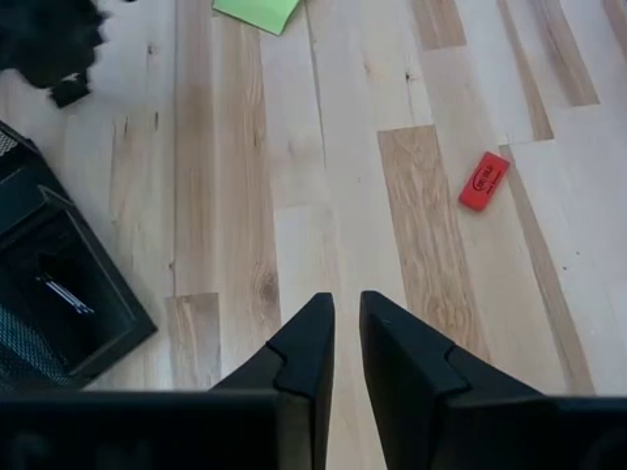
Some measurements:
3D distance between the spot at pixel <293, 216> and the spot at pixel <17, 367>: 199 millimetres
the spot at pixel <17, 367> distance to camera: 245 millimetres
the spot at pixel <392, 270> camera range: 299 millimetres
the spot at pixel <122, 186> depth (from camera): 337 millimetres
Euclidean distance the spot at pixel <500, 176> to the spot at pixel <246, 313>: 209 millimetres
